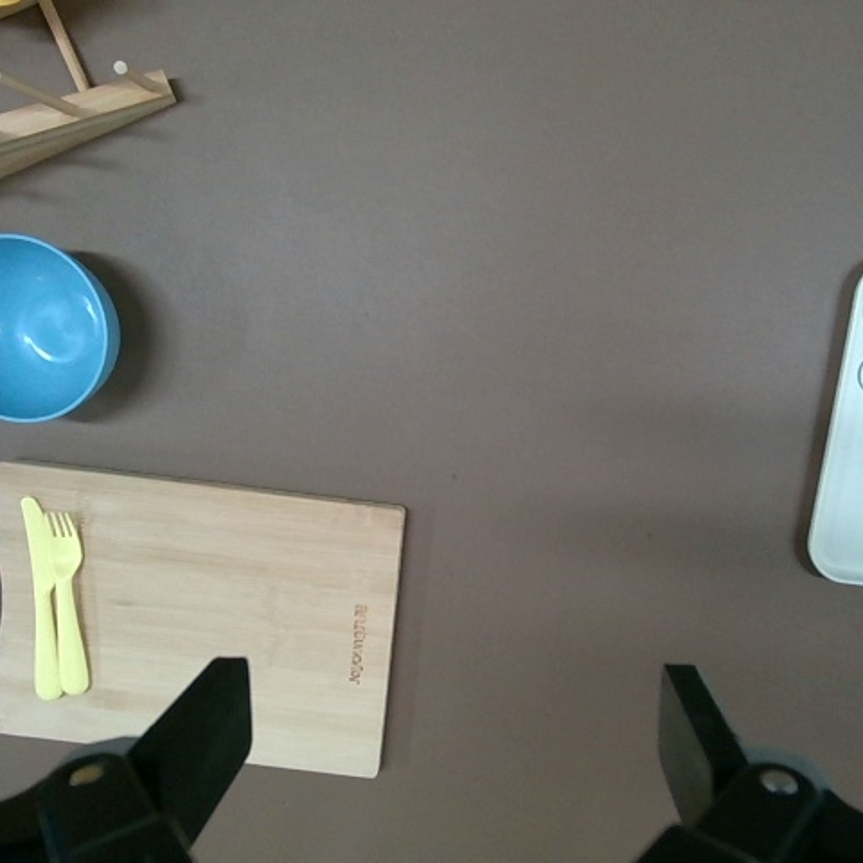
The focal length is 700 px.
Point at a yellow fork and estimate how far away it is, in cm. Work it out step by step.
Location: (65, 601)
Edge pixels: (62, 513), (78, 692)
Apparent size = sqrt((78 - 62)**2 + (692 - 513)**2) = 180 px
Actual size ~ 15.3 cm
Distance from the camera = focal length * actual size / apparent size = 700 * 15.3 / 180 = 59.5 cm
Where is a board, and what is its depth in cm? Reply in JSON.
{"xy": [209, 621], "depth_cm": 57.4}
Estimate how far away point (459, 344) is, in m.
0.552
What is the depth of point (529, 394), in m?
0.558
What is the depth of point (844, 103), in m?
0.526
